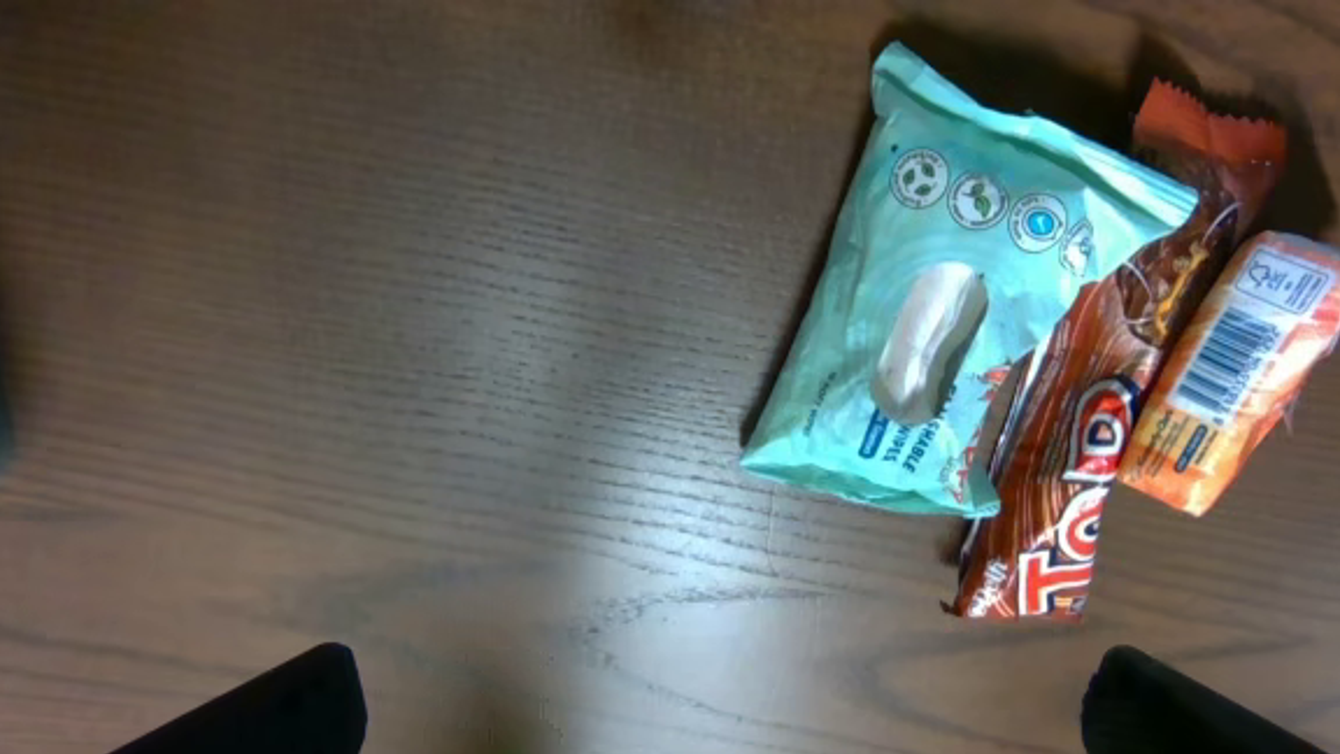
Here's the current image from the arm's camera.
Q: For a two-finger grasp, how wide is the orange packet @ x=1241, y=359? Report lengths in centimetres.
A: 3.5 centimetres
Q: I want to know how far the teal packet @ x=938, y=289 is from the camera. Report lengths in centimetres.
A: 18.8 centimetres
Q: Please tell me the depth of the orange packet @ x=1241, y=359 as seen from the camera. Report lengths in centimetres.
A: 20.4 centimetres
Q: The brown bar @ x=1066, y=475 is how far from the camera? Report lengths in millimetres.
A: 221 millimetres
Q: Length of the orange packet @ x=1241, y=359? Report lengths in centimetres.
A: 7.9 centimetres
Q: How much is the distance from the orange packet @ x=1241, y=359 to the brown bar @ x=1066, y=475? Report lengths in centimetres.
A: 5.5 centimetres
